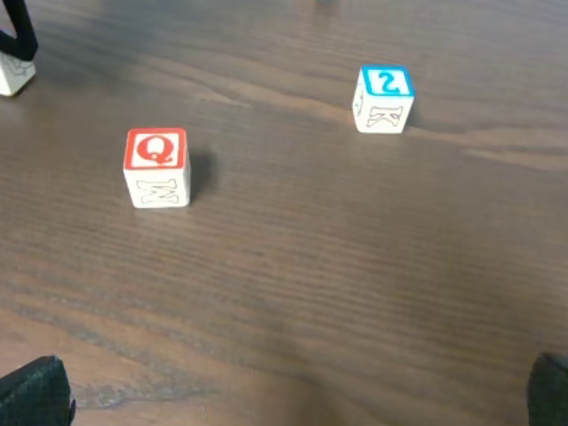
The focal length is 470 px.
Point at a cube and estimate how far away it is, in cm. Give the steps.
Location: (156, 169)
Opposite edges: (156, 128), (156, 207)
Apparent span = 207 - 128 = 79 px
Real span ~ 4.1 cm
Depth = focal length * real span / apparent span = 470 * 4.1 / 79 = 24.4 cm
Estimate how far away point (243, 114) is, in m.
0.307
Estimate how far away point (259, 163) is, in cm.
28.2
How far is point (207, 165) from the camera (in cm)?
27.8
